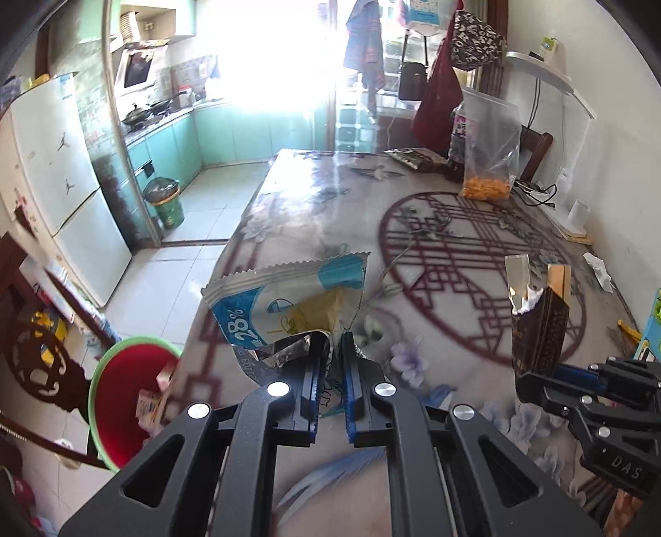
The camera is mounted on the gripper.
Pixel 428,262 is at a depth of 356 millimeters.
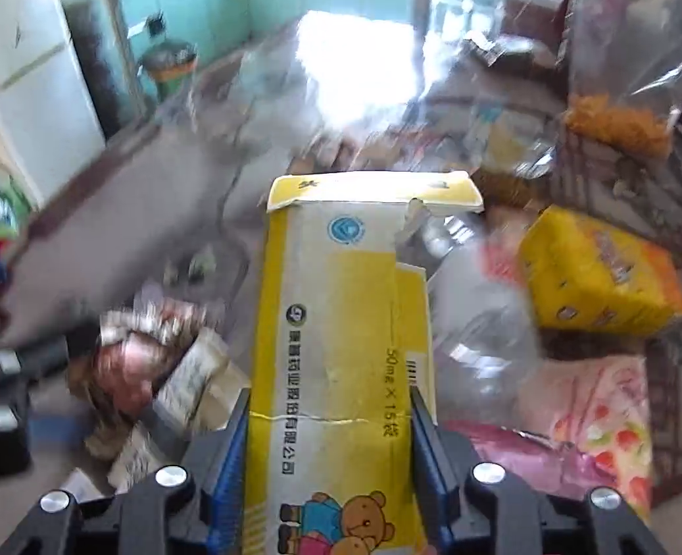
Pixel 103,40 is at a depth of 1351 millimeters.
